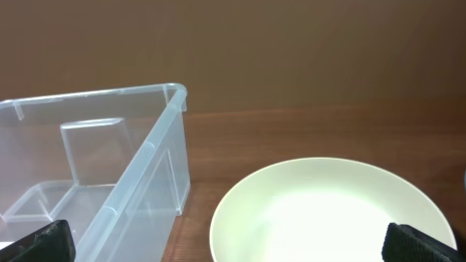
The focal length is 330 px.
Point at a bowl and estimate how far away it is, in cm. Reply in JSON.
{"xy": [303, 216], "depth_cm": 35.6}
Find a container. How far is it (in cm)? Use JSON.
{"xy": [73, 158], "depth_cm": 44.9}
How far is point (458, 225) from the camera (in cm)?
31.8
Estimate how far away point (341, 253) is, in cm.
30.5
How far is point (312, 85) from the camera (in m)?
0.60
